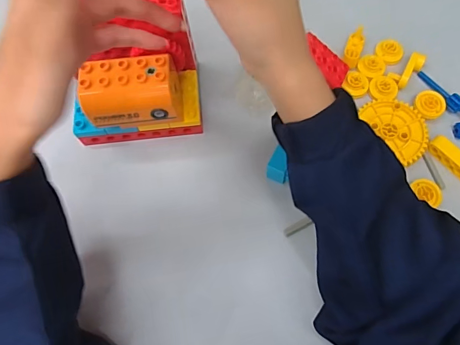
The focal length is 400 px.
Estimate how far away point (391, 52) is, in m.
0.457
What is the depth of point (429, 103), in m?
0.431
